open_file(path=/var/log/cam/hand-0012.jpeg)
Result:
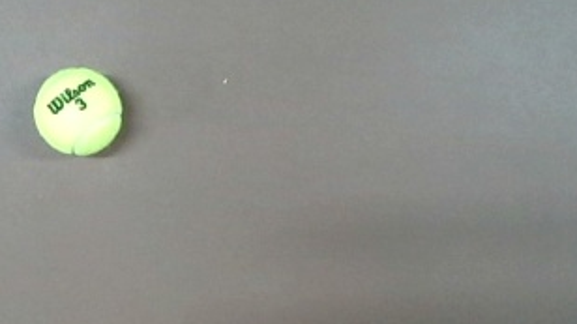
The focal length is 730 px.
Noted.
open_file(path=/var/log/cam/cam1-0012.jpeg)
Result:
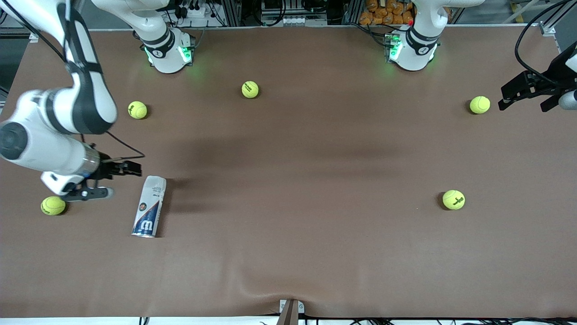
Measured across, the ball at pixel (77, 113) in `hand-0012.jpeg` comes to 6.9 cm.
